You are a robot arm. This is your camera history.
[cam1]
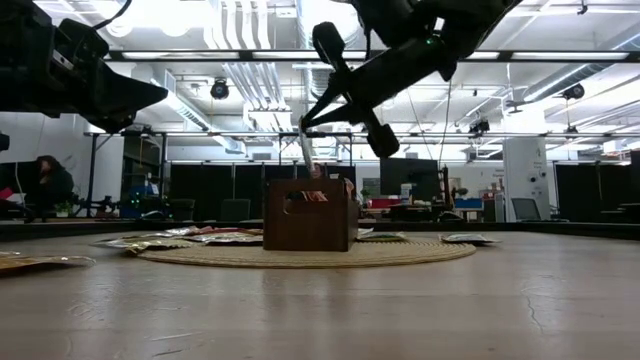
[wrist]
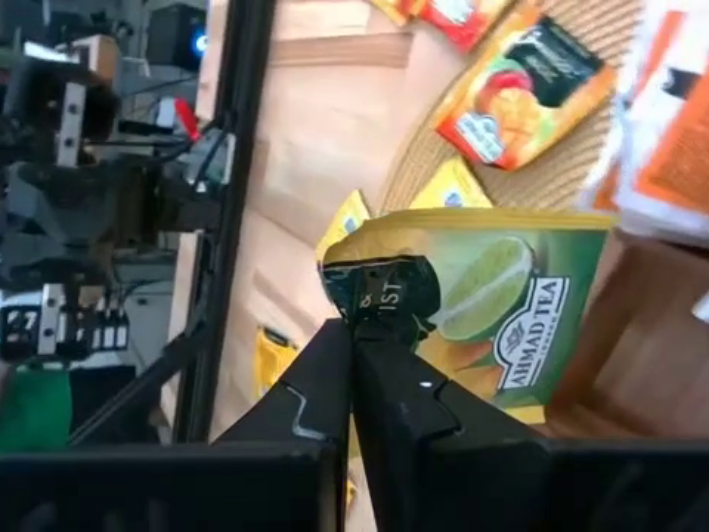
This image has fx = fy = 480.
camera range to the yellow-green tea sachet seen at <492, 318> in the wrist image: 118 mm
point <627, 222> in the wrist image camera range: 150 mm
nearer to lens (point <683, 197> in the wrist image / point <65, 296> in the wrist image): point <683, 197> in the wrist image
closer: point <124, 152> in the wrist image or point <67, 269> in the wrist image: point <67, 269> in the wrist image
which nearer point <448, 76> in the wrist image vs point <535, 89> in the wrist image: point <535, 89> in the wrist image
